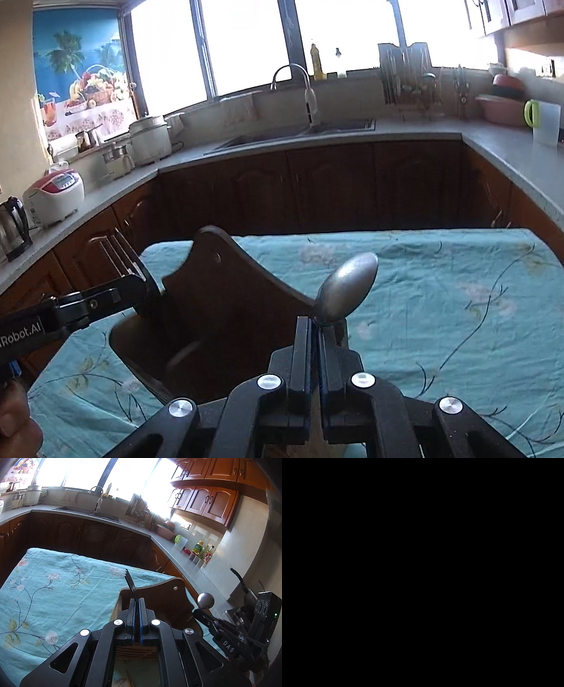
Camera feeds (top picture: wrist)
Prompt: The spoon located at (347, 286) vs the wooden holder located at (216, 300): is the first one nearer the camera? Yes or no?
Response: Yes.

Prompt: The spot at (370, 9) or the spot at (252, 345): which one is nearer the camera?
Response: The spot at (252, 345).

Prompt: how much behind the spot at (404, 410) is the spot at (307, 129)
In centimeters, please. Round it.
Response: 133 centimetres.

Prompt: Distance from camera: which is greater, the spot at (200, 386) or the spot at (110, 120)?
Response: The spot at (110, 120).

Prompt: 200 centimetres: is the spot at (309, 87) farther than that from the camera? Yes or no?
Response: No.

